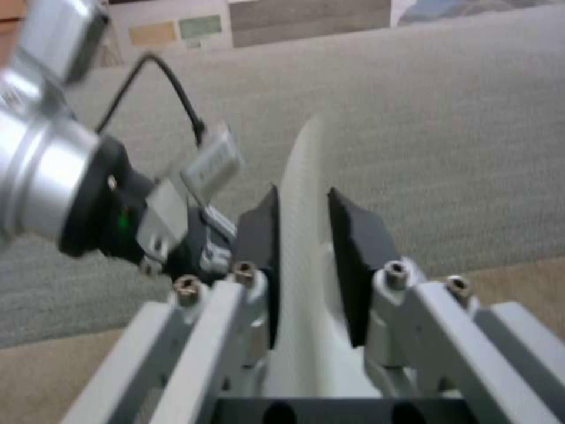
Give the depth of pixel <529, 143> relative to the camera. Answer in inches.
37.4 inches
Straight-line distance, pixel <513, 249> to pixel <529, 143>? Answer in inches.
18.9 inches
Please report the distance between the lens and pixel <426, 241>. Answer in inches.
27.6 inches
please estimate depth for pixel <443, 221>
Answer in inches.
29.4 inches
